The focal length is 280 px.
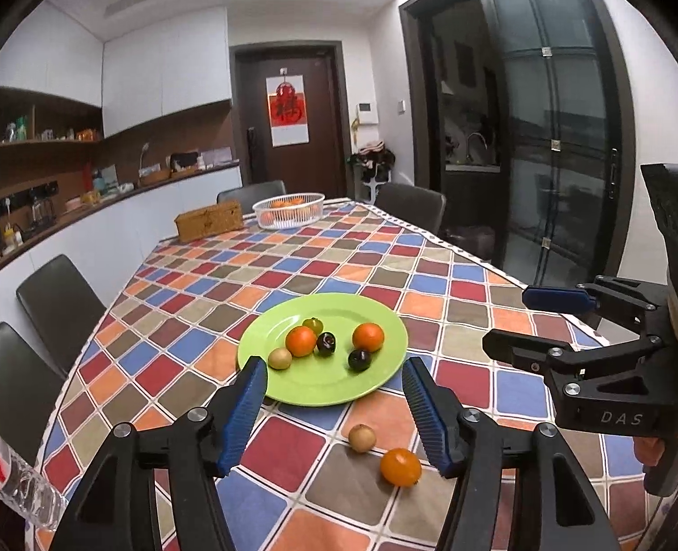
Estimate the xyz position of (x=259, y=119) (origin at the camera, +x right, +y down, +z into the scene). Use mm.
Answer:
(-692, -1383, 2075)

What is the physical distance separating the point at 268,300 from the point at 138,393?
0.912 feet

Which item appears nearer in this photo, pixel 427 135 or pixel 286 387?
pixel 286 387

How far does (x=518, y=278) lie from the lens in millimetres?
1365

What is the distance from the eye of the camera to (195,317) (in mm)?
447

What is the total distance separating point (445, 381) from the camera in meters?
0.285

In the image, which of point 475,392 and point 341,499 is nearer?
point 341,499

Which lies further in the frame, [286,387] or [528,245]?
[528,245]

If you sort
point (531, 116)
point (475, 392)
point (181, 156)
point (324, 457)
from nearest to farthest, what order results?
point (324, 457), point (475, 392), point (531, 116), point (181, 156)

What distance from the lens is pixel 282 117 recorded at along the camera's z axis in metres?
2.132

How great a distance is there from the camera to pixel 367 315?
1.296 feet

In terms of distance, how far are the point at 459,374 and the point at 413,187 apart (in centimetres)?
71.1

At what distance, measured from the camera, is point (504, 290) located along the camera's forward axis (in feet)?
1.480

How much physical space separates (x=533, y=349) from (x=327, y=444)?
8.04 inches

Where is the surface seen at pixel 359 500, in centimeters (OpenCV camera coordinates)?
(1.8, 18.6, 17.2)

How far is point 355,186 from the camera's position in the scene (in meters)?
2.421

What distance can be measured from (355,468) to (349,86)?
261.7 centimetres

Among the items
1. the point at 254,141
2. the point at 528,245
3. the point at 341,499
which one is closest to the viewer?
the point at 341,499

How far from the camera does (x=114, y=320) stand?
45.9 cm

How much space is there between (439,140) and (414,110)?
0.961 feet

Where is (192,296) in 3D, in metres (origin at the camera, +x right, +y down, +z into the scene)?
(-0.309, 0.041, 0.522)

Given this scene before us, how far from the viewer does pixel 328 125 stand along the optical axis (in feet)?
7.545

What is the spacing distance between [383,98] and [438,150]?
722 millimetres
